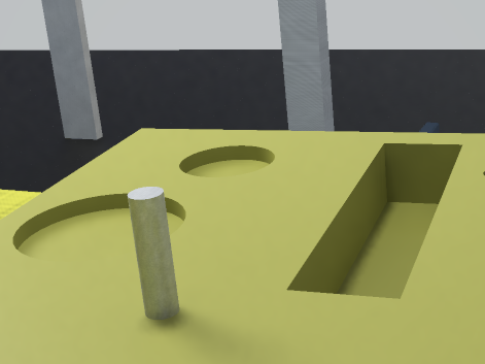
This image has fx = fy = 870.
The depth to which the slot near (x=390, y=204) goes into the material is 2 cm.
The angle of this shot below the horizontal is 20°.
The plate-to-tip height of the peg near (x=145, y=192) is 3 cm.
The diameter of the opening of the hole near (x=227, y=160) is 4 cm.
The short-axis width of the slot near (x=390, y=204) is 3 cm.
